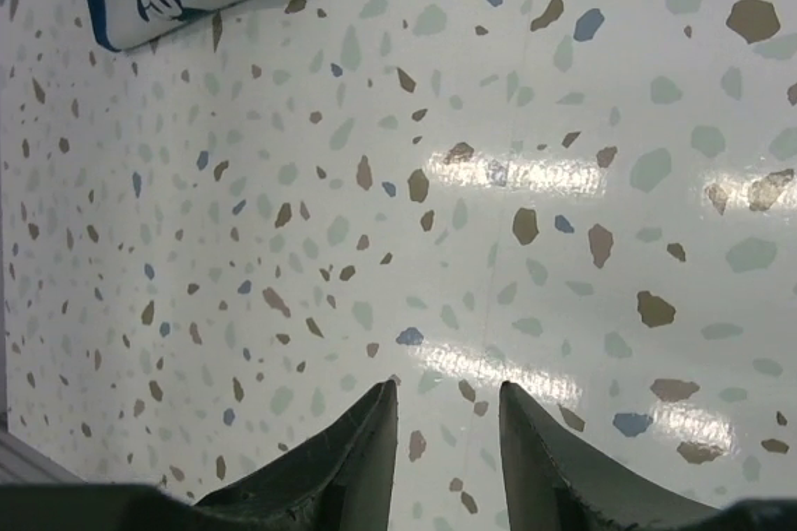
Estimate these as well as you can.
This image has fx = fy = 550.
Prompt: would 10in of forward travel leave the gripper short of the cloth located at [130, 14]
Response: yes

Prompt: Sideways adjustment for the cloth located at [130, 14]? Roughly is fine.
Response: 0.24m left

